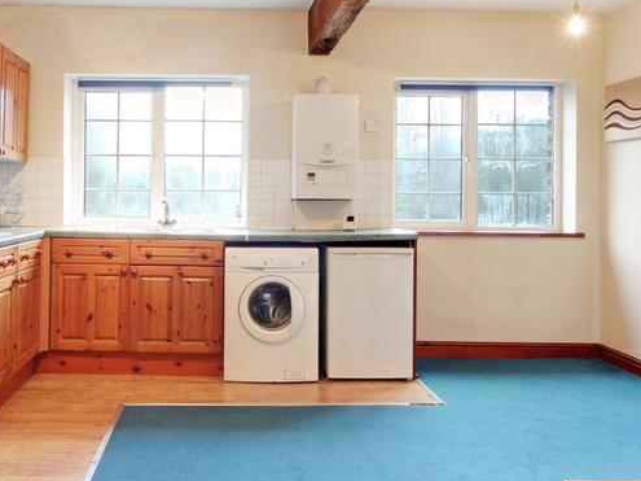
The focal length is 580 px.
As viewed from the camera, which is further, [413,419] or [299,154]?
[299,154]

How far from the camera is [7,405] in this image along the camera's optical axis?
3040mm

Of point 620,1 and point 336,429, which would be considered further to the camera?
point 620,1

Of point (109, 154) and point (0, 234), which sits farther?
point (109, 154)

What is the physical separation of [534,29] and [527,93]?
48 centimetres

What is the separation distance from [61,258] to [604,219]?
3.82 meters

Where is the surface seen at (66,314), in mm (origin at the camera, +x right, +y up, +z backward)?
(-1631, -468, -3550)

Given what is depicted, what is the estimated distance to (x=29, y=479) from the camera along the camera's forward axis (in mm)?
2275

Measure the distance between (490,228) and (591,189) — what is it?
76 centimetres

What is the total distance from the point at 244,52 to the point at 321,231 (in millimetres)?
1421

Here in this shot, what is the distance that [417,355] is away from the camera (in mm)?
4410

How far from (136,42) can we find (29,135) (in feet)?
3.39

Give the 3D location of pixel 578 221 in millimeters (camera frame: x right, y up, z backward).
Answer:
(1854, 162, -4505)

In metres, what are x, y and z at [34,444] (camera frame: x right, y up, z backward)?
(-1.33, -0.94, -2.59)

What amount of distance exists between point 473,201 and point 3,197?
3489mm

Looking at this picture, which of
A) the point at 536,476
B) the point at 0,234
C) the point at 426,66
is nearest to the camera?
the point at 536,476

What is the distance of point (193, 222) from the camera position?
426 cm

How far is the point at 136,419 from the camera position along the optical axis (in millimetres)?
2934

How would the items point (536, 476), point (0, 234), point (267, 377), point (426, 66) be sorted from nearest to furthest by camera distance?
1. point (536, 476)
2. point (0, 234)
3. point (267, 377)
4. point (426, 66)

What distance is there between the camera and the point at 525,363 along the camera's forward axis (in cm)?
438

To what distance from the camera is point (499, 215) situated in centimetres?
460

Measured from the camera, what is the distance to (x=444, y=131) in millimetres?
4518

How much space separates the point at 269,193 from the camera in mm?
4205
